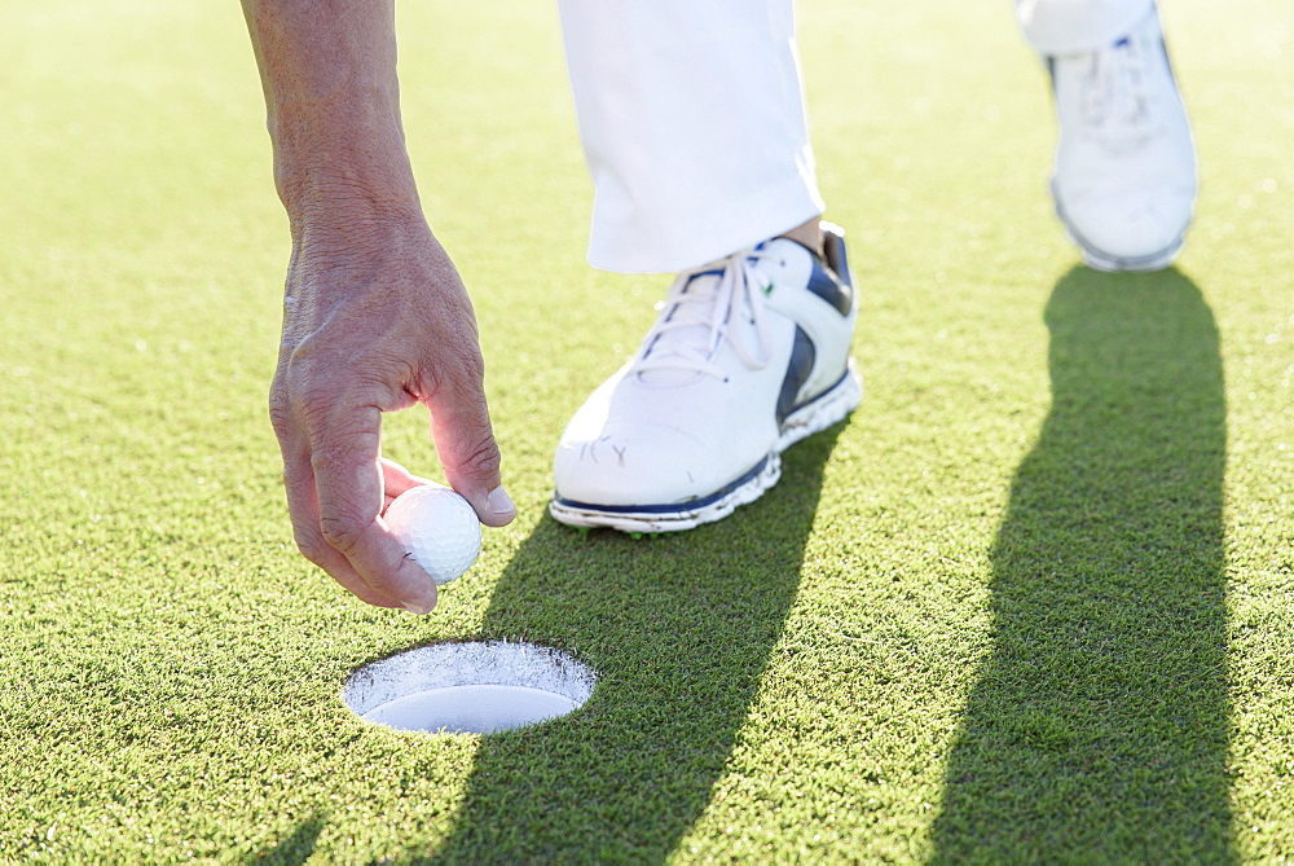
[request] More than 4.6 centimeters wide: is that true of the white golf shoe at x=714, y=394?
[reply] yes
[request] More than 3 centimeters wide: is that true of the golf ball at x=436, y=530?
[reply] yes
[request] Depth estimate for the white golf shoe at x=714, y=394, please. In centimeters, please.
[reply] Somewhere near 93.2 centimeters.
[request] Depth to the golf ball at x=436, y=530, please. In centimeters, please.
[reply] 76.5 centimeters.
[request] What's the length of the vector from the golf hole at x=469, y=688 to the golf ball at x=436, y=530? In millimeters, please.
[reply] Around 88 millimeters, point to point.
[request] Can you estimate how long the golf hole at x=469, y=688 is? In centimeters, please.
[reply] About 11.1 centimeters, I think.
